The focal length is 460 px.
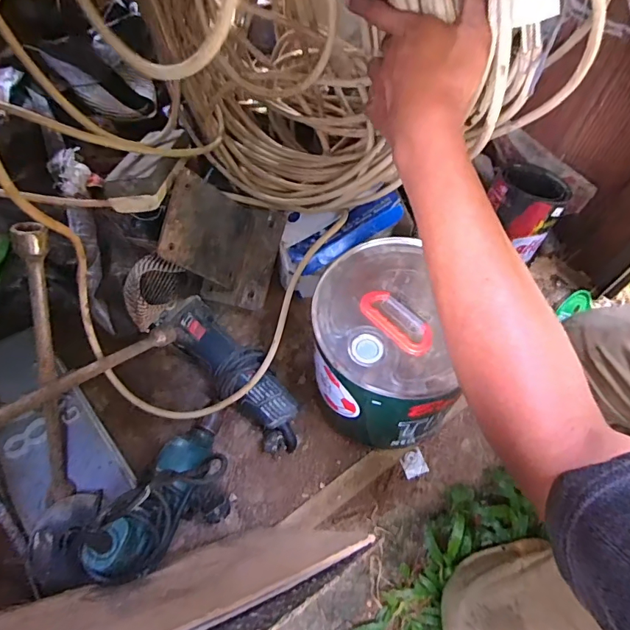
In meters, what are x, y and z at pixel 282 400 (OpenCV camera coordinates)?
(-0.042, 0.111, 0.584)

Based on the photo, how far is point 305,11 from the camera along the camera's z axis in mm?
561

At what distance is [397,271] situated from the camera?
1.653 ft

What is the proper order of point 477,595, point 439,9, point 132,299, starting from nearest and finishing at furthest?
1. point 439,9
2. point 477,595
3. point 132,299

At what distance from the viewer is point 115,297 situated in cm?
61.1

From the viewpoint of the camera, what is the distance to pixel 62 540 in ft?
1.594

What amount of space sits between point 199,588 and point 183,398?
12.58 inches

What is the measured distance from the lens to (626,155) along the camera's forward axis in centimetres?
58.2

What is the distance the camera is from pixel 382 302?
0.485 m

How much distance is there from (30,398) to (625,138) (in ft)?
2.379

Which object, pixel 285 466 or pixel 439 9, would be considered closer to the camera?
pixel 439 9

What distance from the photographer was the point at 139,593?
1.211 feet

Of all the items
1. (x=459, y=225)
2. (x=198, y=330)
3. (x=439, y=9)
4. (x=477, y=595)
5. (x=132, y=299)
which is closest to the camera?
(x=459, y=225)

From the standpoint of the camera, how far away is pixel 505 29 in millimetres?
341

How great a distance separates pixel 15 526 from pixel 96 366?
19.6 centimetres

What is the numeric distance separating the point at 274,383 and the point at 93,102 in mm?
495

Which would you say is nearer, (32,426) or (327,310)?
(327,310)

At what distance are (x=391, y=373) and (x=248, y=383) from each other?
0.684 feet

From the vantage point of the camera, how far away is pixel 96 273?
55.5 centimetres

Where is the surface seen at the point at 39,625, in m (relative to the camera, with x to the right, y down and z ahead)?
(-0.205, 0.231, 0.322)

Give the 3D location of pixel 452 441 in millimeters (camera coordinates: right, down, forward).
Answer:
(188, 175, 628)

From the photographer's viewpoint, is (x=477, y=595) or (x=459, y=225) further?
(x=477, y=595)

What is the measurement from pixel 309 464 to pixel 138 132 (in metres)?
0.565
